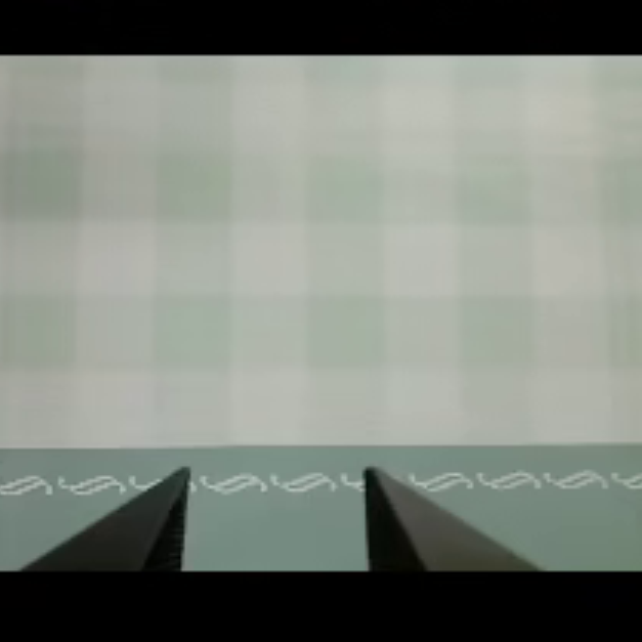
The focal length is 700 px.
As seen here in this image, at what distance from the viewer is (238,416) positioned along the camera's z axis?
35.7 centimetres

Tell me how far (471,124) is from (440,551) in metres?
0.31

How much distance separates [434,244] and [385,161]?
5.3 cm

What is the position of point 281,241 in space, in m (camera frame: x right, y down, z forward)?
(-0.021, -0.043, 0.377)

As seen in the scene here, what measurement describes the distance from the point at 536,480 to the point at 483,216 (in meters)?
0.14

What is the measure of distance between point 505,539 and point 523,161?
204 mm

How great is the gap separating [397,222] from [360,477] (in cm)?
13.7

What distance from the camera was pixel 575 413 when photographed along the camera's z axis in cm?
37.7

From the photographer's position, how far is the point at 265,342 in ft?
1.20

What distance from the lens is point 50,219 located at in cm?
36.4

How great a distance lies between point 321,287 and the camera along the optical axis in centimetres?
37.5

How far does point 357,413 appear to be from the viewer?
0.36 meters

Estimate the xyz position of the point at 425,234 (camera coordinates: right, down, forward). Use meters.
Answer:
(0.056, -0.046, 0.387)

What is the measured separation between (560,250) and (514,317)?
0.05m

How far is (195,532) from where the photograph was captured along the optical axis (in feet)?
1.13

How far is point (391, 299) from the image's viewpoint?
1.239 ft

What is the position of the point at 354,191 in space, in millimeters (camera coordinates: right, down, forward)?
(18, -70, 387)

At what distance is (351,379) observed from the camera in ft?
1.21
